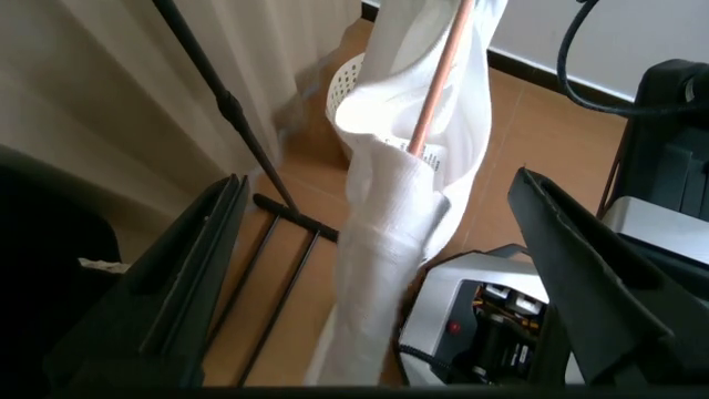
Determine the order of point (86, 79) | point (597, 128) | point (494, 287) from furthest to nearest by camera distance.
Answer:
1. point (597, 128)
2. point (494, 287)
3. point (86, 79)

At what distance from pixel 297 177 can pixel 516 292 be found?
34.01 inches

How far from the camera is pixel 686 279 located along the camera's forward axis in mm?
405

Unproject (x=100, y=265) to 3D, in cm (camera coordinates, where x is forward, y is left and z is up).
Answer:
(46.1, 32.2, -8.4)

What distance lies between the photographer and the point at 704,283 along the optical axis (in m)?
0.404

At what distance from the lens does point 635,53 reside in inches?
47.38

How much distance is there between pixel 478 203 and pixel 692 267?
0.972 meters

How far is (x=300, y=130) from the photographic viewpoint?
4.863 ft

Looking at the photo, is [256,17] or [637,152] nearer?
[637,152]

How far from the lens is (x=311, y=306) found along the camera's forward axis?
4.136 ft

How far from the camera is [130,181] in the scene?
2.362ft

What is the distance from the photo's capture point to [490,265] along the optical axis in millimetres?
1055

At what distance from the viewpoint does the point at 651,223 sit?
0.415 metres

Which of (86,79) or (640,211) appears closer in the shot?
(640,211)

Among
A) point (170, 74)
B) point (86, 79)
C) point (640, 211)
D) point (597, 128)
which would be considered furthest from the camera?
point (597, 128)

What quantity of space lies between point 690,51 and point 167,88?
150.8cm

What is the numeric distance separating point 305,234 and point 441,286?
53.2 cm

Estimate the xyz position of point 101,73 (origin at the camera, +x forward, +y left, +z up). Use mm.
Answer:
(566, 393, 200)

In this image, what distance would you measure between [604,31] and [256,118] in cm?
117.3

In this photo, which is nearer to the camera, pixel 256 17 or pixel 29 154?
pixel 29 154

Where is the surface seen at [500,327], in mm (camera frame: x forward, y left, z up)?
(1078, -452, -383)

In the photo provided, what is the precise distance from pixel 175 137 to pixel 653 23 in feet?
4.631

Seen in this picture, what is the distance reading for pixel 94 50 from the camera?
0.536 metres
